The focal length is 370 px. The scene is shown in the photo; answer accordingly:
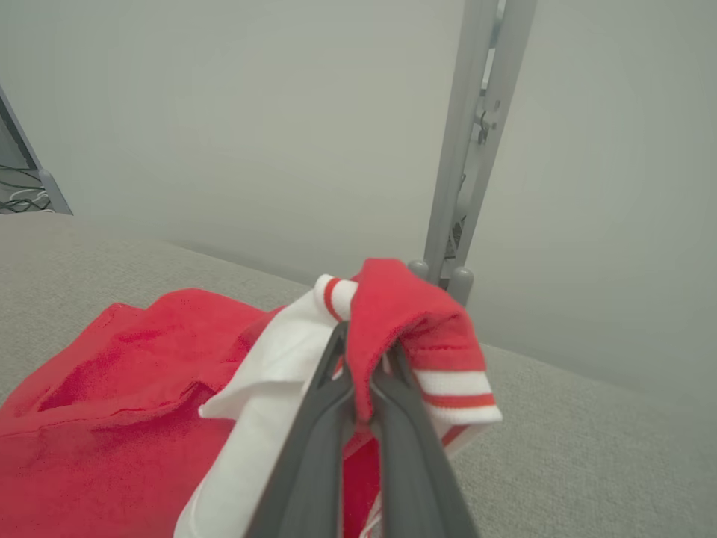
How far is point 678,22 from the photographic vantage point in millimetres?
365

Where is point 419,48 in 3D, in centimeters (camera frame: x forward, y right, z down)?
(46.8, 7.4, -26.8)

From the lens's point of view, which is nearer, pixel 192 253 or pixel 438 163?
pixel 192 253

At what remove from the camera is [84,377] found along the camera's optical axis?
25.2cm

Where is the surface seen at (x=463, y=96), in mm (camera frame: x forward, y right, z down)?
(484, 132, -218)

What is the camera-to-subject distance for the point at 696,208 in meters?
0.440

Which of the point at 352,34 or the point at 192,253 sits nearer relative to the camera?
the point at 192,253

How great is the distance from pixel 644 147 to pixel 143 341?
1.825 feet

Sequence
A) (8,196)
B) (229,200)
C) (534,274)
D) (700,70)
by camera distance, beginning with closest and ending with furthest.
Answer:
1. (700,70)
2. (534,274)
3. (229,200)
4. (8,196)

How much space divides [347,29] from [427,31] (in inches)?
4.03

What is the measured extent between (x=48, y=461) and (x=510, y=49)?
22.14 inches

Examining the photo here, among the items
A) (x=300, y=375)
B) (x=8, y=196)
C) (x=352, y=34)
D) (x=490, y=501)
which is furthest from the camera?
(x=8, y=196)

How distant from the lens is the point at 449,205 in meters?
0.573

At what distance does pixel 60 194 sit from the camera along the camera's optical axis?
3.119ft

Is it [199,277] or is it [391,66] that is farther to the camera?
[391,66]

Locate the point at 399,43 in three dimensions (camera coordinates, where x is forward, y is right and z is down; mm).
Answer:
(474, 50, -277)

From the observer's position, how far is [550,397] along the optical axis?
286 mm

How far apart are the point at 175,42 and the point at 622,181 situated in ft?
2.190

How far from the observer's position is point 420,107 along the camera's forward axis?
0.506 metres

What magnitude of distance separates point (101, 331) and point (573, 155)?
547mm

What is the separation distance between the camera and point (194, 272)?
15.62 inches

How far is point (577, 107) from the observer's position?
17.41 inches

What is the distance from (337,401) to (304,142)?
0.575 metres
